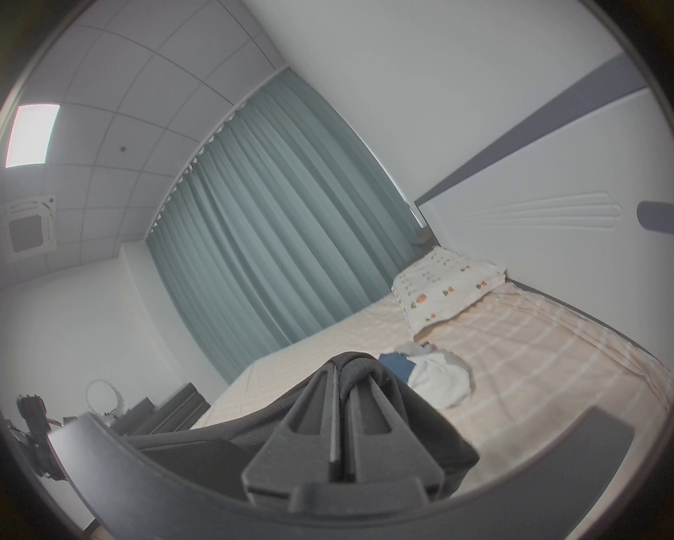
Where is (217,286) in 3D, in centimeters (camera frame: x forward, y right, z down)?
(192.7, -141.2, 18.5)

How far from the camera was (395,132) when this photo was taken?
0.75 m

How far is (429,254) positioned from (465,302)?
23.87 inches

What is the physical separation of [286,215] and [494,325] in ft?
5.39

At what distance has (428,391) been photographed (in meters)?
0.34

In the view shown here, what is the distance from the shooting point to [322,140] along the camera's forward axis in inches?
56.22

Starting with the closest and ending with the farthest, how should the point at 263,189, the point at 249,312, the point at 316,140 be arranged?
the point at 316,140 → the point at 263,189 → the point at 249,312

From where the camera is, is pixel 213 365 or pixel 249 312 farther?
pixel 213 365

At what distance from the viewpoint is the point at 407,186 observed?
1132 millimetres

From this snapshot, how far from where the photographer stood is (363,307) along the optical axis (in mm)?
1634

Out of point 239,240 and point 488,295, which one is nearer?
point 488,295

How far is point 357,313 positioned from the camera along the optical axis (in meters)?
1.31

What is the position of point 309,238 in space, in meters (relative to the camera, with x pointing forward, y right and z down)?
(1.606, -0.237, -0.287)

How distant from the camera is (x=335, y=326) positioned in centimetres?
135.0

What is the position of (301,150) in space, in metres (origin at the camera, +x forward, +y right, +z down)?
(1.470, -0.317, -1.102)

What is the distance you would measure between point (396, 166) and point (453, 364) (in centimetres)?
116.9

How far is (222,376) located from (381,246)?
291.6 centimetres

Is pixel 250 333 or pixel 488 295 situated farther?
pixel 250 333

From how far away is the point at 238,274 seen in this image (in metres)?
1.83

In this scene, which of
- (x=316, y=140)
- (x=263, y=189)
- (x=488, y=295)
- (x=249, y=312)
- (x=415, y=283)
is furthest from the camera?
(x=249, y=312)

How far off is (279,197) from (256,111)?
1064 mm

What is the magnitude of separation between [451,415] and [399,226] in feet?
4.65

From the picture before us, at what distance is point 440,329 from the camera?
0.58 meters
